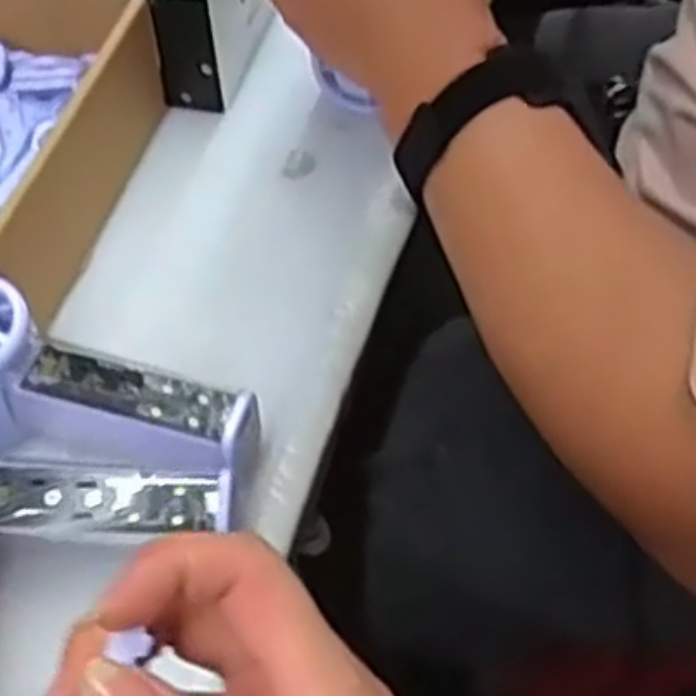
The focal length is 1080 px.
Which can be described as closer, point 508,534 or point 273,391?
point 273,391

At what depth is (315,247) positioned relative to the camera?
0.532 metres

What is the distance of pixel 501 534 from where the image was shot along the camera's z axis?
1.720 ft

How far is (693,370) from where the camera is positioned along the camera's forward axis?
13.44 inches

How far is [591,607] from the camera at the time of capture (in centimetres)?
52.3

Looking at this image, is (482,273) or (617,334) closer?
(617,334)

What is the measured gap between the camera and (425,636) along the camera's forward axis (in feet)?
1.790

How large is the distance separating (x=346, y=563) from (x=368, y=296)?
140mm

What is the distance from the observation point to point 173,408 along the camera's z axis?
1.406 feet

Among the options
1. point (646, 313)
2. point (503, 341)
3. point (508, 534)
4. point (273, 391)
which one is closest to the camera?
point (646, 313)

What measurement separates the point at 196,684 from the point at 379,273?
26.5cm

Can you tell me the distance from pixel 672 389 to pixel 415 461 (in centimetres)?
20.1

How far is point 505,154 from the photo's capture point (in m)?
0.427

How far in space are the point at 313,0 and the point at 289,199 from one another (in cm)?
10.6

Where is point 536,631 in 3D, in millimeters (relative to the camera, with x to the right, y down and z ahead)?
(92, 139, 531)

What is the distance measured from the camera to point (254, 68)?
2.015 ft

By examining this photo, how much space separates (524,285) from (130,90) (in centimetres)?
26.1

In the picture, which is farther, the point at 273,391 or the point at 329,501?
the point at 329,501

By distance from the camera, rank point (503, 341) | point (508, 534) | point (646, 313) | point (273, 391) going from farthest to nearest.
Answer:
point (508, 534), point (273, 391), point (503, 341), point (646, 313)

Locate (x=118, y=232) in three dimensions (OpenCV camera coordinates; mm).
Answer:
(-116, -58, 540)

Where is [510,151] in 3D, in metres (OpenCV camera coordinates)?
(0.063, -0.077, 0.427)

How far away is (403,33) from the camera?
1.480ft

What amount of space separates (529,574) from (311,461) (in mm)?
140
